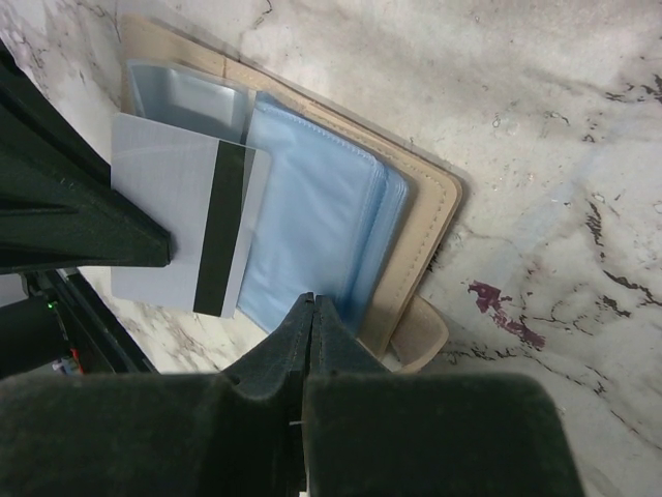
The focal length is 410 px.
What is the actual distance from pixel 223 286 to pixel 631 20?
0.515ft

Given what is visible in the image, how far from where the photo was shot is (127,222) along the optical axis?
14.8 cm

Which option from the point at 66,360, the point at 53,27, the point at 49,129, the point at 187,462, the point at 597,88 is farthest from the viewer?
the point at 66,360

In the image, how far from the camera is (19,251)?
14.4 cm

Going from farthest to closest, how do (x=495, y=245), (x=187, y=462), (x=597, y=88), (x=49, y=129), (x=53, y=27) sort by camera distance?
(x=53, y=27) > (x=49, y=129) > (x=495, y=245) > (x=597, y=88) > (x=187, y=462)

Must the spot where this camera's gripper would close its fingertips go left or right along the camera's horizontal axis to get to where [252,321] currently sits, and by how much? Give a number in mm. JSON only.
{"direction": "left", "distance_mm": 31}

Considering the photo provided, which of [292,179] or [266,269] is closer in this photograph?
[292,179]

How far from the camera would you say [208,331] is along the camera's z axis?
0.228 meters

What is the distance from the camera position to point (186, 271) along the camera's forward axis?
0.171 meters

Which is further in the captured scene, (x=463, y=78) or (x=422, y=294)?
(x=422, y=294)

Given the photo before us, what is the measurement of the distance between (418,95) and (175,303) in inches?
5.22

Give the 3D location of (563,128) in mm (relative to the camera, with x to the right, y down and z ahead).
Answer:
(54, -29, 95)

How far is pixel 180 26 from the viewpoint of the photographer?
17.0 centimetres

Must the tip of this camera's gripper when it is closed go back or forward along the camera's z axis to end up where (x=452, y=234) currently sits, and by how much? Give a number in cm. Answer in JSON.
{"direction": "back", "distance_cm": 2.9}

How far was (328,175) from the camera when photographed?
5.18 inches

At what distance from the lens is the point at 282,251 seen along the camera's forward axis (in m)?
0.155

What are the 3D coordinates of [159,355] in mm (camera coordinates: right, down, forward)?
(-122, 73, 282)

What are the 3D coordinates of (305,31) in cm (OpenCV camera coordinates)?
(-0.9, -7.2, 13.2)

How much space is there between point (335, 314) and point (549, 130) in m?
0.075

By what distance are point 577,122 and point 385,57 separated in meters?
0.055

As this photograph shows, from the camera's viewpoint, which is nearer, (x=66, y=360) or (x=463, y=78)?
(x=463, y=78)

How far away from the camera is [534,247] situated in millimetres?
107

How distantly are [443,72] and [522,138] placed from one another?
0.028 meters

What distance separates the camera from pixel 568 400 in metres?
0.112

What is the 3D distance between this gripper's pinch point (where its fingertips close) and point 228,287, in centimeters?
4.9

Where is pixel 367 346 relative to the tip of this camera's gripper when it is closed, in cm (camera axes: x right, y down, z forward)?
(1.8, 1.4, -0.6)

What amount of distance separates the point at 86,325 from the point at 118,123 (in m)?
0.273
